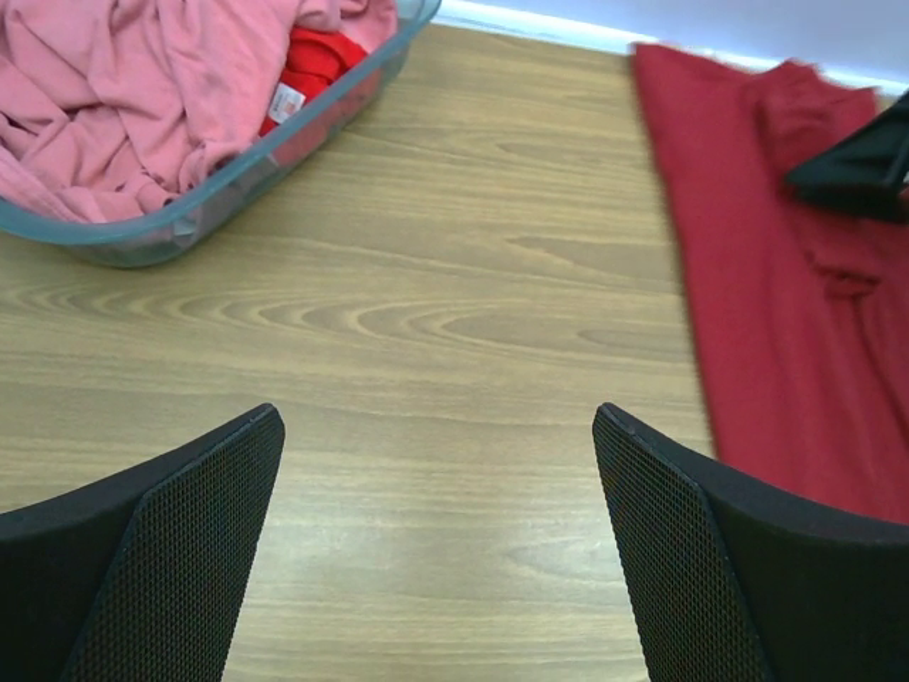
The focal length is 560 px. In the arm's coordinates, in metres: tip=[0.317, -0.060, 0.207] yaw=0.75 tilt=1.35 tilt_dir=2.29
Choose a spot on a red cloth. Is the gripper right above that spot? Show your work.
Red cloth: pixel (797, 287)
Where the gripper would land: (395, 531)
Error right in the picture ≈ 0.302 m
Error up in the picture ≈ 0.188 m
Picture right, in the arm's axes = (cos(yaw), sin(yaw)) = (cos(0.75), sin(0.75)) = (0.732, 0.682)
Picture up, in the arm's axes = (-sin(yaw), cos(yaw)) = (-0.682, 0.732)
Move = error right * picture right + error up * picture up = 0.302 * (0.732, 0.682) + 0.188 * (-0.682, 0.732) = (0.093, 0.344) m
Target = tip + move = (0.317, -0.060) + (0.093, 0.344) = (0.410, 0.284) m
Length of the move = sqrt(0.093^2 + 0.344^2) = 0.356 m
Lined up (within 0.02 m)? 0.356 >= 0.02, so no
